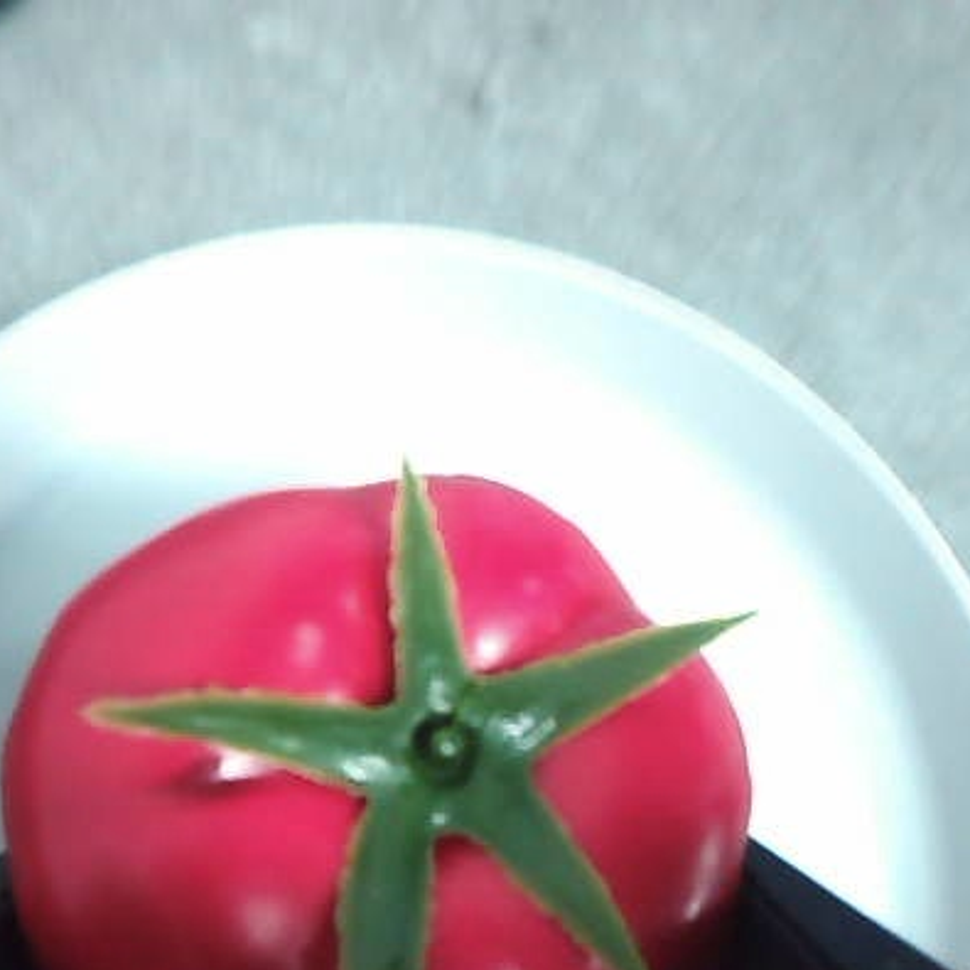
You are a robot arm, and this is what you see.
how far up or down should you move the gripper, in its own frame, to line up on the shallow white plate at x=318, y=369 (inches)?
up by 1.6 inches
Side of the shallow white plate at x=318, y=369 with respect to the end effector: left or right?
left
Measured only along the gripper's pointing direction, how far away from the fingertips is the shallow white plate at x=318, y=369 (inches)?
~3.3 inches
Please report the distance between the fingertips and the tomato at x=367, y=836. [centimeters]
~2.1 centimeters
